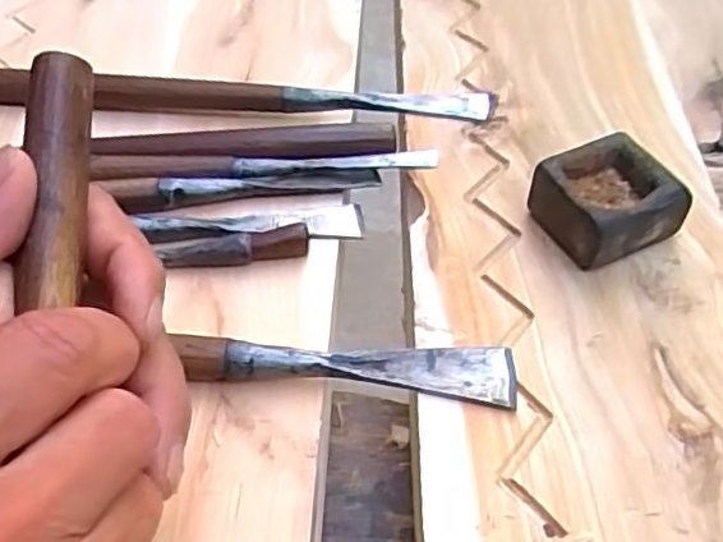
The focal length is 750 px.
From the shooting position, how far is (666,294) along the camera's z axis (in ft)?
0.994

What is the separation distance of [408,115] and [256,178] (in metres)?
0.086

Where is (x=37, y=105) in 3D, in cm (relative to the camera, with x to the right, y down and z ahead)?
(-8.8, -4.5, 20.4)

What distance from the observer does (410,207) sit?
34.2cm

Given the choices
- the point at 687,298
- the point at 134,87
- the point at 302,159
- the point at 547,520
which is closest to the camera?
the point at 547,520

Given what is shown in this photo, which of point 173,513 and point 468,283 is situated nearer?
point 173,513

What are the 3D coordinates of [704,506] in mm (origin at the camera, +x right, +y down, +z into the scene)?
(113, 78, 247)

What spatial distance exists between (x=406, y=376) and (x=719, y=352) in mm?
120

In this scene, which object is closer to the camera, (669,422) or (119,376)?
(119,376)

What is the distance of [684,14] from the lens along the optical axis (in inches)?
17.50

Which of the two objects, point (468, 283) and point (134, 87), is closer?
point (468, 283)

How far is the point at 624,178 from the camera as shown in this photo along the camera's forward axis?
0.321 metres

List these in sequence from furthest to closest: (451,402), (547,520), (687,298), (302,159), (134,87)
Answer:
(134,87)
(302,159)
(687,298)
(451,402)
(547,520)

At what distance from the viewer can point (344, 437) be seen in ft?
1.126

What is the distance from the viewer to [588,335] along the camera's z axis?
291 mm

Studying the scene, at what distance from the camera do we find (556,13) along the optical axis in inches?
17.20

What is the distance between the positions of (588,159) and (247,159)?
155mm

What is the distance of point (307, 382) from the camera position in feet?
0.932

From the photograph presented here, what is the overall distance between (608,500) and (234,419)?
0.134m

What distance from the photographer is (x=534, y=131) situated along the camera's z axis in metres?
0.372

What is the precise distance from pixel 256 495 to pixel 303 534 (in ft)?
0.071

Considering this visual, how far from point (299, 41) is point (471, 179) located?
164 millimetres

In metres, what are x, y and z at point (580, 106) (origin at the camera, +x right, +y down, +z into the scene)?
(0.110, -0.083, 0.378)
